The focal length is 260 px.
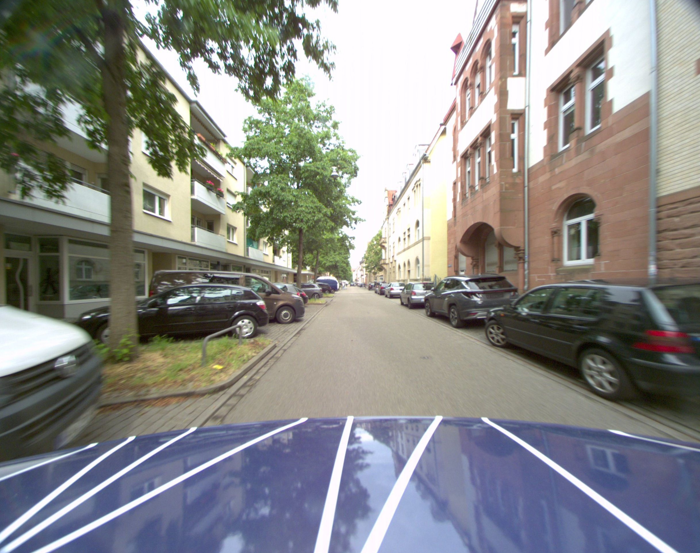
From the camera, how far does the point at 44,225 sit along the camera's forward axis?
280 inches

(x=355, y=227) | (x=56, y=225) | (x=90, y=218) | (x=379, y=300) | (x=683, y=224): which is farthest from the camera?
(x=355, y=227)

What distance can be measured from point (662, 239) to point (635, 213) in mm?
854

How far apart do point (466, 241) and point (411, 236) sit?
15370mm

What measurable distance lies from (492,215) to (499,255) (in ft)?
7.46

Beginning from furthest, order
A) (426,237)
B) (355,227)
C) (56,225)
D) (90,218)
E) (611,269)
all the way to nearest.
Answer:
(355,227)
(426,237)
(90,218)
(56,225)
(611,269)

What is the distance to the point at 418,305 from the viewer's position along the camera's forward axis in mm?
13515

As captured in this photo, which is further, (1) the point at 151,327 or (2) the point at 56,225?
(2) the point at 56,225

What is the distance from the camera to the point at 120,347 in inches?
155

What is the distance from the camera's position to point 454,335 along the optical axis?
746cm

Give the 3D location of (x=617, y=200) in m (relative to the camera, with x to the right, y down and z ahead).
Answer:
(6.57, -1.86, 6.48)

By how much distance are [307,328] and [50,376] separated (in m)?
7.63

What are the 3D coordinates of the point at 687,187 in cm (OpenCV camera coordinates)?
(658, -172, 514)

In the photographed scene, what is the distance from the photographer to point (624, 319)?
9.59 ft

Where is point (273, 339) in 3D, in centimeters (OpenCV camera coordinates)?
(-224, 186, 759)

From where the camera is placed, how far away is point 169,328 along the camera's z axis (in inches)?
237

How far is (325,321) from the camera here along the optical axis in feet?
36.4

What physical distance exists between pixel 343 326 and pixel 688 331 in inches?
322

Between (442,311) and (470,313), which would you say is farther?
(442,311)

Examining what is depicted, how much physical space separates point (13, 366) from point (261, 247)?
27691 mm

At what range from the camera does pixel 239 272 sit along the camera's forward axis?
23.0 metres

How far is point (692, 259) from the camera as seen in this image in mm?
5019

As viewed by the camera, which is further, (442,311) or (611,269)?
(442,311)
